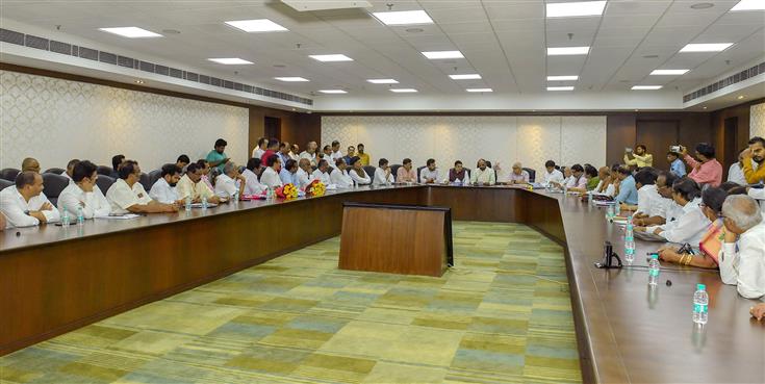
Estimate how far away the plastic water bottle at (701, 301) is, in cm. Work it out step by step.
Edges: (701, 283), (699, 324)
Physical size ≈ 16.7 cm
Size in the image = sqrt((701 - 699)^2 + (324 - 283)^2) = 41 px
Focal length ≈ 600 px
Distance from the camera = focal length * physical size / size in the image = 600 * 16.7 / 41 = 244.4 cm
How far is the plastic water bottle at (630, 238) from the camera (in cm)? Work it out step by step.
Edges: (629, 216), (629, 264)
Physical size ≈ 31.4 cm
Size in the image = 264 - 216 = 48 px
Distance from the camera = focal length * physical size / size in the image = 600 * 31.4 / 48 = 392.5 cm
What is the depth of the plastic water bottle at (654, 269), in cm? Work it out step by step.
Edges: (654, 252), (654, 285)
Physical size ≈ 18.1 cm
Size in the image = 285 - 252 = 33 px
Distance from the camera = focal length * physical size / size in the image = 600 * 18.1 / 33 = 329.1 cm
